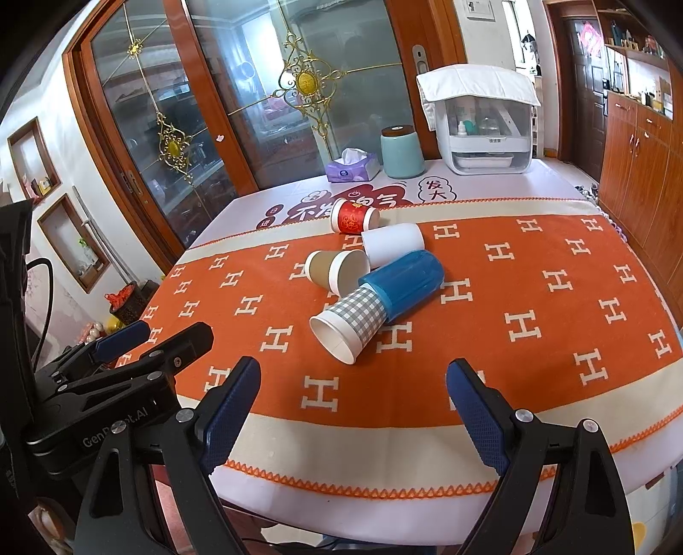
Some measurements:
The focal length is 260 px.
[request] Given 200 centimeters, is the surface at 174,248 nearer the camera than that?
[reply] yes
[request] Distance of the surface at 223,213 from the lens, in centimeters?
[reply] Maybe 84.9 centimeters.
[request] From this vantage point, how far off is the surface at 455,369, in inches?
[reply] 4.2 inches, roughly.
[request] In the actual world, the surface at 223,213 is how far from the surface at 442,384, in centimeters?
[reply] Just about 90.9 centimeters.
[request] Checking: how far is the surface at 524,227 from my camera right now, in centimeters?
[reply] 41.4 centimeters or so.
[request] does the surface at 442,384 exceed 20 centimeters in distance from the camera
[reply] yes
